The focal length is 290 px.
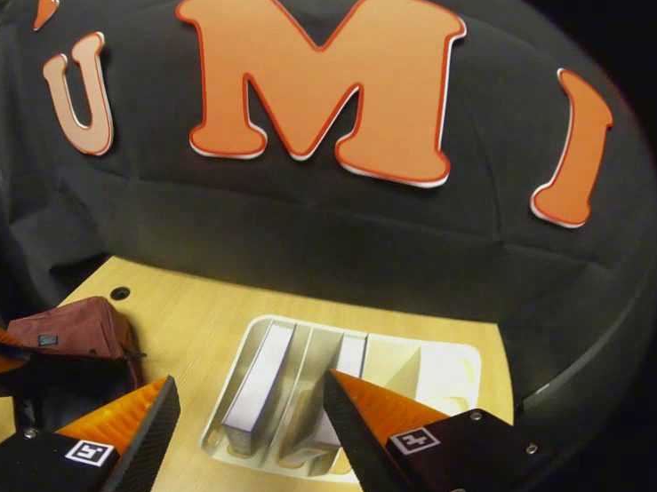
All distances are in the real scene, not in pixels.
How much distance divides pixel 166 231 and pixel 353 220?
388 millimetres

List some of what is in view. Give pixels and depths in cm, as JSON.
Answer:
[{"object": "bookshelf", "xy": [440, 372], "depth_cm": 34.8}, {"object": "schoolbag", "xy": [76, 332], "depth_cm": 34.1}]

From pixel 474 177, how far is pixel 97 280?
2.906 feet

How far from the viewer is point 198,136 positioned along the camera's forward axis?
35.9 cm

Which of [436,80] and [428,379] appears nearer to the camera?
[436,80]

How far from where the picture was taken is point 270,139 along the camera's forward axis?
14.11 inches

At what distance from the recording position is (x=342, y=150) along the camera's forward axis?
0.357 m

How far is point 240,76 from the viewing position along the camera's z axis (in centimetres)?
29.2

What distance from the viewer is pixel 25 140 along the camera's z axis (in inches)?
15.38

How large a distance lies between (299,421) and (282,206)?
38.9 cm

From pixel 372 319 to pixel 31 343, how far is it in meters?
0.723

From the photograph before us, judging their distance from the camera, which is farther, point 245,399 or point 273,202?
point 273,202

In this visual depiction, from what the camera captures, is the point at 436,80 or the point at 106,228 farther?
the point at 106,228

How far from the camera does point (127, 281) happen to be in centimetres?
60.8

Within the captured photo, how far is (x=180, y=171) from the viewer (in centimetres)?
41.6

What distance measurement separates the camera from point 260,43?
259mm

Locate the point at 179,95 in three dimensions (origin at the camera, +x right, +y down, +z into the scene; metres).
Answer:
(-0.189, -0.248, 0.313)

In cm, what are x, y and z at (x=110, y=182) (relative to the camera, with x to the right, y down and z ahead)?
(-43.9, -16.1, 45.7)
